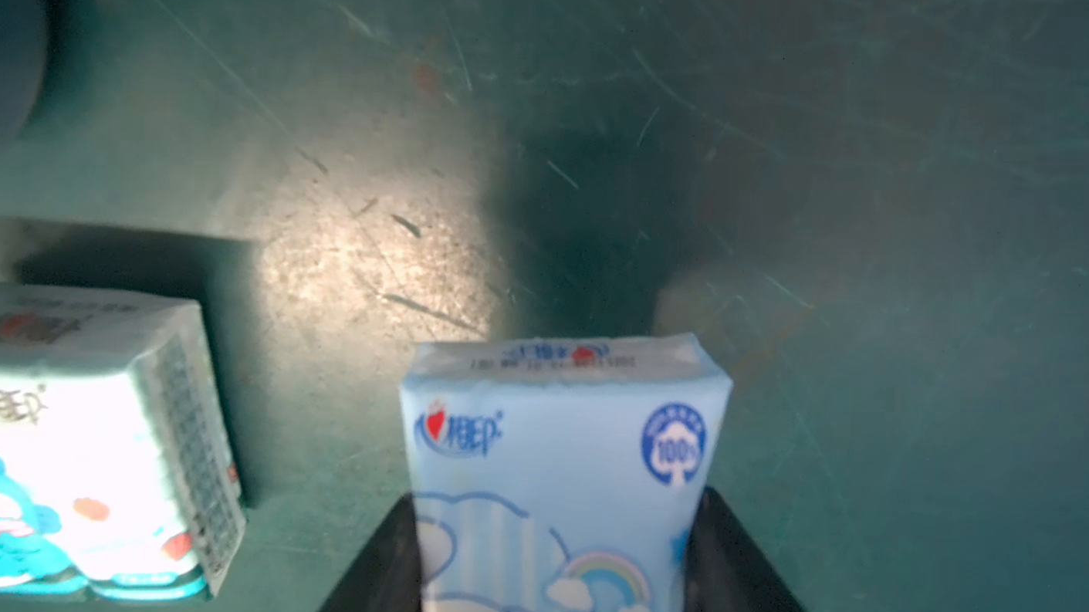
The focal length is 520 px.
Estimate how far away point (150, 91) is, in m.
0.109
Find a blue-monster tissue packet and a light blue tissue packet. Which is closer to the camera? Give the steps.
Blue-monster tissue packet: at (56, 436), depth ≈ 10.8 cm
Light blue tissue packet: at (561, 476), depth ≈ 7.5 cm
Comparison: 7.5 < 10.8
Closer: light blue tissue packet
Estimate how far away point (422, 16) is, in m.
0.104
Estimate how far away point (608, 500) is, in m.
0.076
